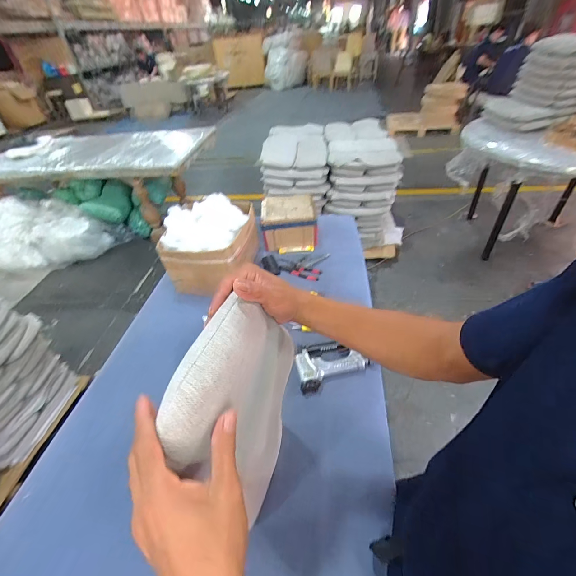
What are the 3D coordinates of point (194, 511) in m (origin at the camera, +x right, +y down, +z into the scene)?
(-0.067, 0.159, 0.207)

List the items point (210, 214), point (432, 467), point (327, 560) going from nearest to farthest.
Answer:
1. point (432, 467)
2. point (327, 560)
3. point (210, 214)

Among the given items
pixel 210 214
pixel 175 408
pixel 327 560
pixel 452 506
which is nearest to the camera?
pixel 175 408

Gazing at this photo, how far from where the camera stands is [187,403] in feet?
0.790

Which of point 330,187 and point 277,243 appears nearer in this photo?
point 277,243

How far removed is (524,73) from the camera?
179.8 centimetres

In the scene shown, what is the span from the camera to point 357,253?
1.198 metres

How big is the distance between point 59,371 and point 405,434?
5.612 ft

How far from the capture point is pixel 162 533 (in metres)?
0.196

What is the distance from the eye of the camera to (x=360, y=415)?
0.658m

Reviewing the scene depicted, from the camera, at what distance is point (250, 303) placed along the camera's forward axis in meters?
0.320

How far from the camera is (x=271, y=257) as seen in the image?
111.0 centimetres

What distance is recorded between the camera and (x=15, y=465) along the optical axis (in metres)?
1.260

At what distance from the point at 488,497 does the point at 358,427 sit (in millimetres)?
391

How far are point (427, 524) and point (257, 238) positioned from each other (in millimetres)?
957

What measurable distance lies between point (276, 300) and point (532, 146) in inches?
76.74

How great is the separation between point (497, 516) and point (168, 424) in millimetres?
292

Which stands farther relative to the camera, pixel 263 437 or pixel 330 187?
pixel 330 187

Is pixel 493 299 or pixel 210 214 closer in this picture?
pixel 210 214

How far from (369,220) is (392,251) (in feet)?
1.168

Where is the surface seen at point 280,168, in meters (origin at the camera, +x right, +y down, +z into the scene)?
(-0.049, -0.778, 1.885)

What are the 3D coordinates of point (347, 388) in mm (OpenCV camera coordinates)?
(142, 242, 694)

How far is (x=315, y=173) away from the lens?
186.1 centimetres
